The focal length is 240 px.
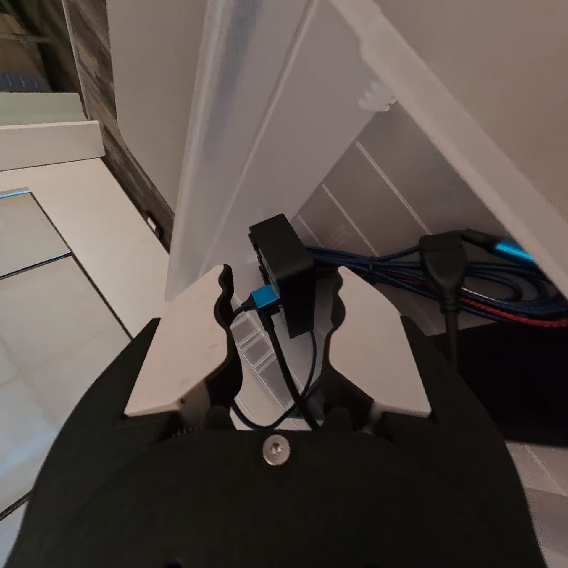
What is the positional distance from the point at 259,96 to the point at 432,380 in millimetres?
199

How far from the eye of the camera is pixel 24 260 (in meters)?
2.03

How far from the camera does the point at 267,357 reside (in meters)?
0.22

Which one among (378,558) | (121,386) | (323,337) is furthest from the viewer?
(323,337)

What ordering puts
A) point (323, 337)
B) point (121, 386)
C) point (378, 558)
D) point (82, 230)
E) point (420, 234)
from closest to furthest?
point (378, 558)
point (121, 386)
point (420, 234)
point (323, 337)
point (82, 230)

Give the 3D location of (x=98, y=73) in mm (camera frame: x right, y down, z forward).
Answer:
(-1435, -1625, 1842)

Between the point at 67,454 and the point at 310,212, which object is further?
the point at 310,212

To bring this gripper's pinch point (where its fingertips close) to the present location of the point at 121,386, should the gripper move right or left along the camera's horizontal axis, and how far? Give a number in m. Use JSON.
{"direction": "left", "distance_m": 0.045}

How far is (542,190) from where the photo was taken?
101mm

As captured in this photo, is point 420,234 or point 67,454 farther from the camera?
point 420,234

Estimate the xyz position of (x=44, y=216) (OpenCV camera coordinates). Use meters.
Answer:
(-2.214, -0.628, 2.203)

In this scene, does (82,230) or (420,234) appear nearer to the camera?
(420,234)

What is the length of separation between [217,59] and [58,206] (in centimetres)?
310.4

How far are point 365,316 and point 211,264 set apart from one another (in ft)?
0.61

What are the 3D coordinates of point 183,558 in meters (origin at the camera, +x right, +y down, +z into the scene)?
(-0.016, 0.043, 0.037)

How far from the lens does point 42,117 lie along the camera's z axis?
220.8 cm

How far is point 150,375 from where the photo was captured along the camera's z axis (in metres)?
0.07

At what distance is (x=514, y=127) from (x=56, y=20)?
328.3cm

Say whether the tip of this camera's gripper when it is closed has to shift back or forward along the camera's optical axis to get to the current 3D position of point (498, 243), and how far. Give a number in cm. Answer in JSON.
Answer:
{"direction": "back", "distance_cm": 3.7}

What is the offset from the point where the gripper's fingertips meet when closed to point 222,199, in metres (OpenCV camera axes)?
(-0.066, -0.082, 0.113)

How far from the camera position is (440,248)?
11.9 cm

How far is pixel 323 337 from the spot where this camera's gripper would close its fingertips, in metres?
0.13

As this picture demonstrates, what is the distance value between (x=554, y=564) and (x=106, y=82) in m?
2.84

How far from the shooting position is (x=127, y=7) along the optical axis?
215 mm

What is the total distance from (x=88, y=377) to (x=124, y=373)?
100.65 inches

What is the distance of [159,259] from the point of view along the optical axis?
249.0 cm

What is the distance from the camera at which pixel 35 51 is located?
2094 mm
